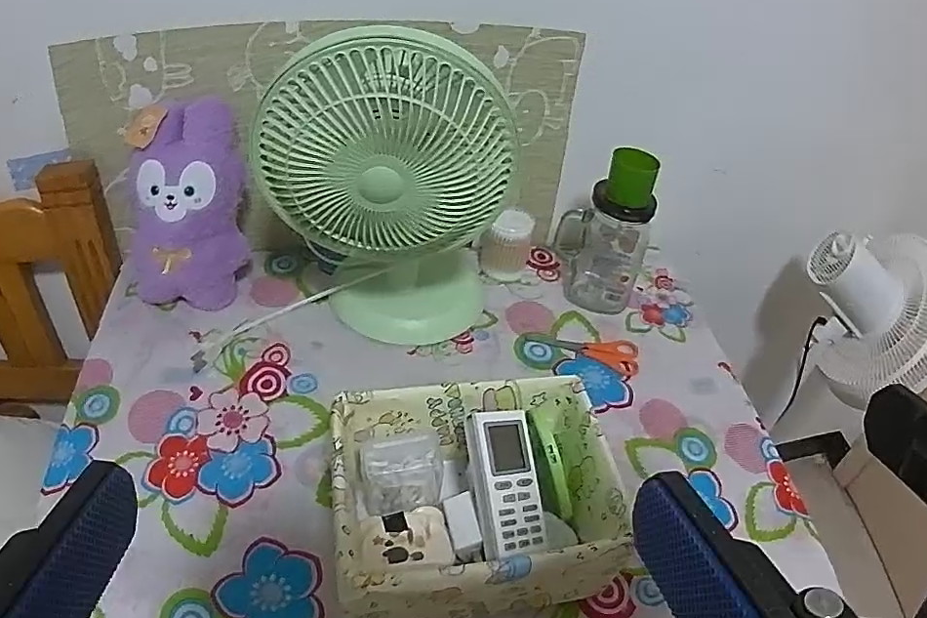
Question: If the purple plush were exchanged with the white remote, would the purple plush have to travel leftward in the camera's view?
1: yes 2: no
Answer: 2

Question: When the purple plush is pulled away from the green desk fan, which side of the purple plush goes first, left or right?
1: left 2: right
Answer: 1

